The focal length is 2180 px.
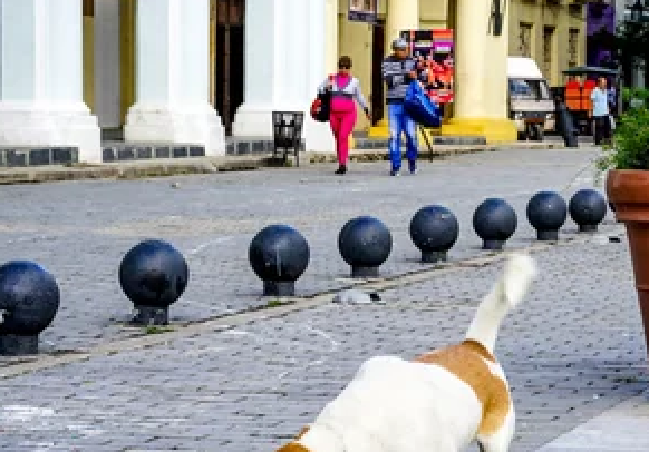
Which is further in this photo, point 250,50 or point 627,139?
point 250,50

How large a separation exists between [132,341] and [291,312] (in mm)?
1621

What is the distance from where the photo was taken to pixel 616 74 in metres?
61.7

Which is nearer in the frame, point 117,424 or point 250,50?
point 117,424

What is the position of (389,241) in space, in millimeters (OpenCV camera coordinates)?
(432, 104, 14527)

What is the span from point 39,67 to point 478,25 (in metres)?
20.7

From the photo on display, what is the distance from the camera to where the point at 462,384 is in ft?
17.5

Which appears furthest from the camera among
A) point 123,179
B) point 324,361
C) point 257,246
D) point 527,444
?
point 123,179

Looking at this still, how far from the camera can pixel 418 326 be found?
1160 cm

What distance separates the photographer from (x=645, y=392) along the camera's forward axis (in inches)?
362

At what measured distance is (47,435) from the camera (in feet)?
26.3

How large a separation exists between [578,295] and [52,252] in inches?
171

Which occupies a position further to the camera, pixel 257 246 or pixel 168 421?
pixel 257 246

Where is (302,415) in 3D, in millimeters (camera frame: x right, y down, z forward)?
(-87, 741, 8496)

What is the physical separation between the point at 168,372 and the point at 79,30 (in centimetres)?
2066

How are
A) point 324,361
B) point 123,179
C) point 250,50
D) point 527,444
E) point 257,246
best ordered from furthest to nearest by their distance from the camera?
point 250,50, point 123,179, point 257,246, point 324,361, point 527,444

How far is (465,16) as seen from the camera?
47949mm

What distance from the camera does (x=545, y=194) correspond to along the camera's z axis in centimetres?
1837

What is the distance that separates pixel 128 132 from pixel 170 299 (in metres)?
22.1

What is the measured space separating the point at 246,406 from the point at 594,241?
9.73m

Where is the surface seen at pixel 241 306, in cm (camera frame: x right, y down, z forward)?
(-48, 47, 1261)

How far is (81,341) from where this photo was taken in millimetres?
10848

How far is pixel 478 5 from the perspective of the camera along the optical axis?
4801 cm
